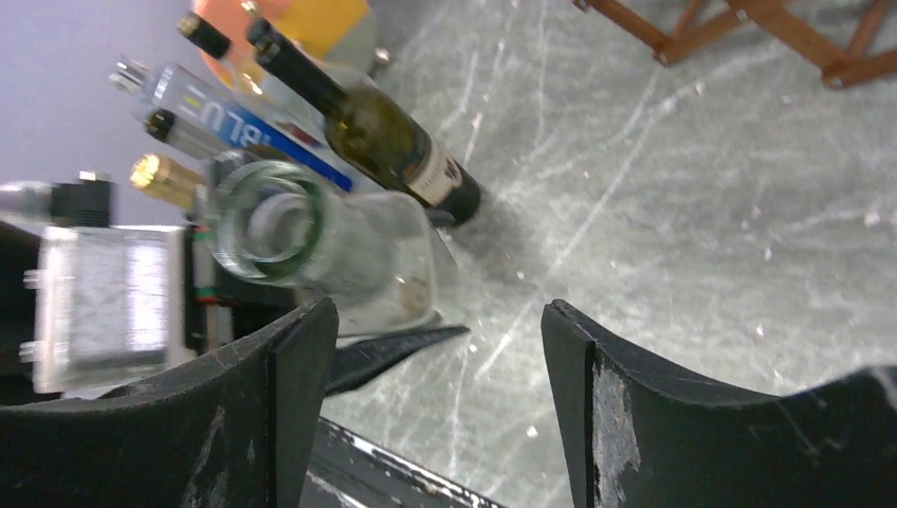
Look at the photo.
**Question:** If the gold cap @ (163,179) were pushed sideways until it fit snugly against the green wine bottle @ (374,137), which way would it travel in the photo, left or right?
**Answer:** right

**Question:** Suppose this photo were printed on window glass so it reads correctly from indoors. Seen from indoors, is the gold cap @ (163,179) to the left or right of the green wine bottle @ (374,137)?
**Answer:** left

